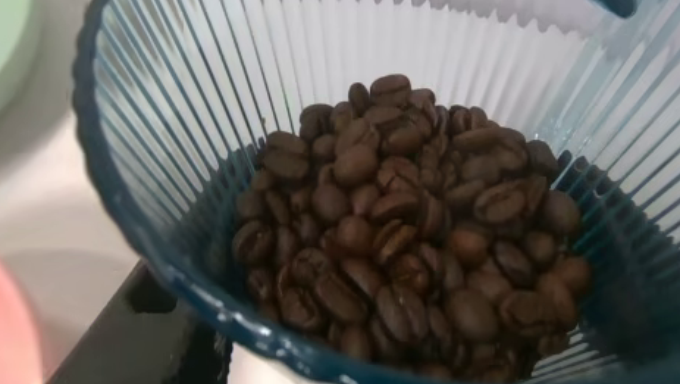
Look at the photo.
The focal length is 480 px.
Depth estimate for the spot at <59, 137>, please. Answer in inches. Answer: Looks like 10.0in.
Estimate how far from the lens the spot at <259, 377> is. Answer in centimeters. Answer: The spot at <259, 377> sits about 22.3cm away.
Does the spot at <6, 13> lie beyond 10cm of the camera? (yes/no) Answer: Yes
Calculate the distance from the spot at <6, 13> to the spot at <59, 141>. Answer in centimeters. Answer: Estimated: 7.4cm.
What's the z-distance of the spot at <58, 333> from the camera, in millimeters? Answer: About 219mm.
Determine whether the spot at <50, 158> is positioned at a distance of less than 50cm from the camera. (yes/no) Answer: Yes
